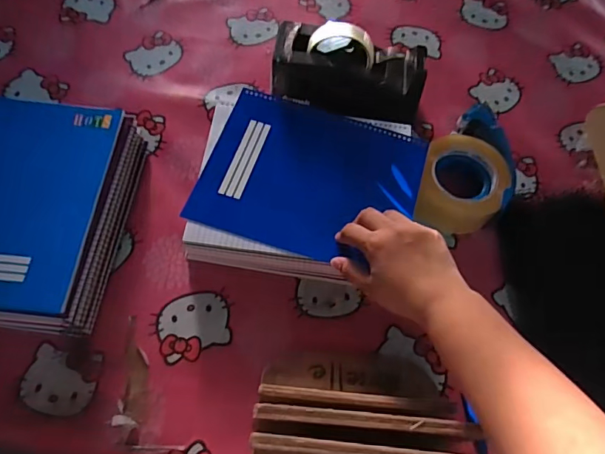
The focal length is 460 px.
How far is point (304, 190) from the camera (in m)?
0.53
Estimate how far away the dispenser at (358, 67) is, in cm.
60.9
